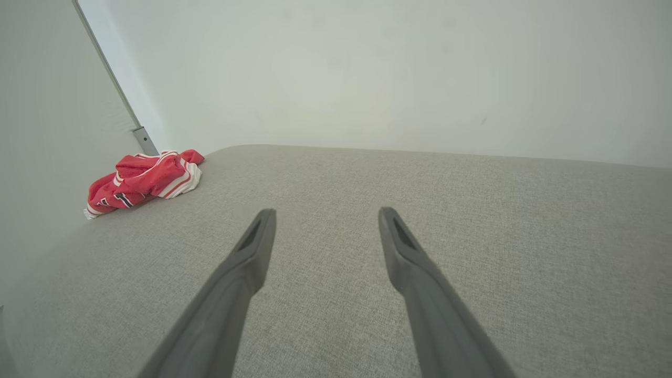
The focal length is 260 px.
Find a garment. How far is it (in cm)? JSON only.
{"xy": [161, 176], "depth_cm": 38.2}
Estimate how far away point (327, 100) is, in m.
0.61
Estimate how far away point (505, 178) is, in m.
0.30
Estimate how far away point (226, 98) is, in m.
0.76
